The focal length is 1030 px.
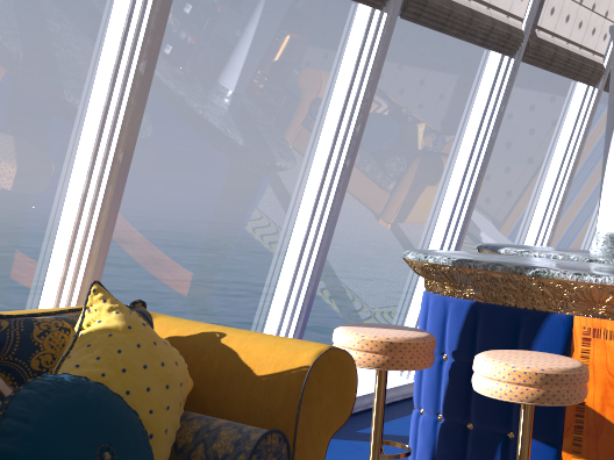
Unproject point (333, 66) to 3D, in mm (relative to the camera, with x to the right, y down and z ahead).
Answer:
(676, -4164, 26384)

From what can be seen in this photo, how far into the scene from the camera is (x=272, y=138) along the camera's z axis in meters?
25.7

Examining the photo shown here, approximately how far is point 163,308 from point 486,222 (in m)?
9.42

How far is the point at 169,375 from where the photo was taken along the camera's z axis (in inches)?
111

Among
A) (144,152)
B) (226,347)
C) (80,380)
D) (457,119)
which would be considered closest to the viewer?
(80,380)

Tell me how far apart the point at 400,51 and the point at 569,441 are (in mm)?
23921

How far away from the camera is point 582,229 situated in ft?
99.8

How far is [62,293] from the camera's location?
13.1 feet

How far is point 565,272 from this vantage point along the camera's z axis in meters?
3.72

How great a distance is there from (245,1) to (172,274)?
6856 mm

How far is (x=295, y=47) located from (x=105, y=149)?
73.6 ft

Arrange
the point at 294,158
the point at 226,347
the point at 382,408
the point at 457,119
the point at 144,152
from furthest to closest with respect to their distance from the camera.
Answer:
1. the point at 457,119
2. the point at 294,158
3. the point at 144,152
4. the point at 382,408
5. the point at 226,347

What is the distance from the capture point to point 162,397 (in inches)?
110

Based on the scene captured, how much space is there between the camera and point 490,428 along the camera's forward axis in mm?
3950

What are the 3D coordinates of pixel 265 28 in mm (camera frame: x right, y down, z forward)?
(-997, -4949, 25553)

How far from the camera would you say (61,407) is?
2.44m

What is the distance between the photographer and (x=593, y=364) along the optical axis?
3.73 meters

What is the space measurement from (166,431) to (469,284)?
1.60 meters

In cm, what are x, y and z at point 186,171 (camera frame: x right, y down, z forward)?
(-284, -139, 2488)

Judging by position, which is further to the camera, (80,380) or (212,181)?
(212,181)

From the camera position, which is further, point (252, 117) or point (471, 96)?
point (471, 96)

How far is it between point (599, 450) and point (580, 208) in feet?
90.1

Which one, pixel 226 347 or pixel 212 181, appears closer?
pixel 226 347
